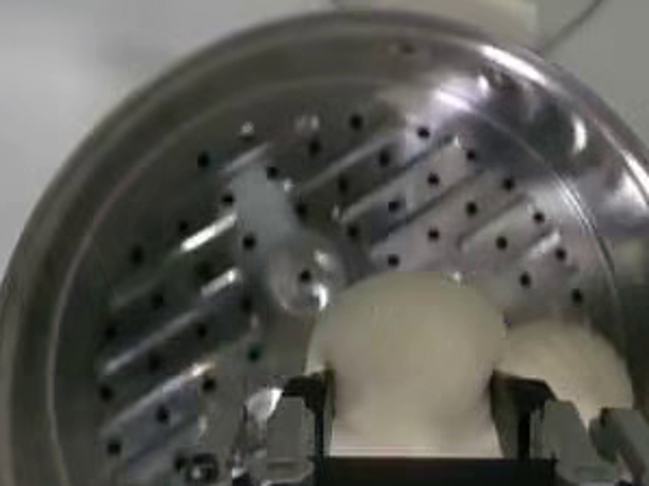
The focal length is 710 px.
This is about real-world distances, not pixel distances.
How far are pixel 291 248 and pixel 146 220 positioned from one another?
0.230ft

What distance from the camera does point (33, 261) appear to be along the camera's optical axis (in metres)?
0.271

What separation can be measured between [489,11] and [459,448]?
19.9 cm

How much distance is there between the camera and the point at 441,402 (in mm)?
232

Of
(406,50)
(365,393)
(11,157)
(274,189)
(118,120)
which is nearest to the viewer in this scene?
(365,393)

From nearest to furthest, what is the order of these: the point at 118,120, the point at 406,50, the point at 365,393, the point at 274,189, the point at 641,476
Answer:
the point at 641,476 → the point at 365,393 → the point at 118,120 → the point at 406,50 → the point at 274,189

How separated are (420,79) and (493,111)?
0.042 m

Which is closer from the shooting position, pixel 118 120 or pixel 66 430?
pixel 118 120

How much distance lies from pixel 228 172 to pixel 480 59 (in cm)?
13.2

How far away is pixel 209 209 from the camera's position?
0.349m

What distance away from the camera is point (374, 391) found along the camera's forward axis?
0.234m

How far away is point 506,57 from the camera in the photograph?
0.298 m

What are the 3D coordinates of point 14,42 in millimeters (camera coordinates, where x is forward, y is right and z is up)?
(493, -209, 136)

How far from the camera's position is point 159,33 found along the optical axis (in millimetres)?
504

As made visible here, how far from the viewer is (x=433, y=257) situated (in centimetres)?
36.2

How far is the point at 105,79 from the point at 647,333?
0.381 m

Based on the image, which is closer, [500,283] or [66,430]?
[66,430]

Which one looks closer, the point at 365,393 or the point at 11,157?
the point at 365,393

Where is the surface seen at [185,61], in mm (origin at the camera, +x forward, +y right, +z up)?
(279, -53, 71)

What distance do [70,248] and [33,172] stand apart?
0.194 meters

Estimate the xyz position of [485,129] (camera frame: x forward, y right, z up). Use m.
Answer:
(0.366, 0.085, 0.060)

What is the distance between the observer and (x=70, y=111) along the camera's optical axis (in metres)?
0.493

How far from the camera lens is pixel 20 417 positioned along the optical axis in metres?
0.278
